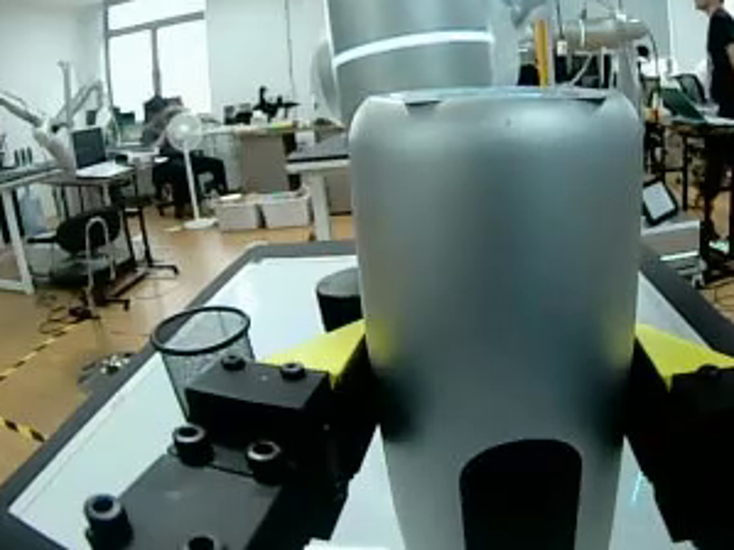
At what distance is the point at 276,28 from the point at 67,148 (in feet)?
10.575

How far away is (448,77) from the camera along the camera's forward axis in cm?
25.5

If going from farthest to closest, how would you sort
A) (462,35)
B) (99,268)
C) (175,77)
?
(175,77) → (99,268) → (462,35)

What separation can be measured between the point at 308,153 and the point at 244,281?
1.399 meters

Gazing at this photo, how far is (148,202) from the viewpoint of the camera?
5.628 metres

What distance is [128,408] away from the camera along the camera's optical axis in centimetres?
47.4

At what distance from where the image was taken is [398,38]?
0.250 m

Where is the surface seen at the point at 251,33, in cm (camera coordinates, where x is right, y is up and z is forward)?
(-140.9, 256.9, 528.6)

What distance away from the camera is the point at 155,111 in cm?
531.1

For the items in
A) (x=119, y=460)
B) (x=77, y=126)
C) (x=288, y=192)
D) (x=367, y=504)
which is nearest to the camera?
(x=367, y=504)

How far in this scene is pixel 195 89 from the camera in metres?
5.626

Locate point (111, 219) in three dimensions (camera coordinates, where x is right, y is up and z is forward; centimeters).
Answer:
(-102.0, 14.8, 188.2)

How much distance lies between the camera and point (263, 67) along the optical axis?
5398 mm

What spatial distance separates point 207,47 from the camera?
5.422 m

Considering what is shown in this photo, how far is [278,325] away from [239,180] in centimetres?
489.7

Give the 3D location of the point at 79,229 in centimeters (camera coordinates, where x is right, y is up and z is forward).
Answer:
(-107.1, 8.9, 171.1)

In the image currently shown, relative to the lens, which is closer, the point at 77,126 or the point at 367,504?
the point at 367,504

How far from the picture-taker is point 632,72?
204.9 cm

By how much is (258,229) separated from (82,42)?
3936 millimetres

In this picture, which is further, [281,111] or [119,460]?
[281,111]

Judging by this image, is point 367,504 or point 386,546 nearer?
point 386,546

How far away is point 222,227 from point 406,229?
433.5cm

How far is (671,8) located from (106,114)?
17.465 feet
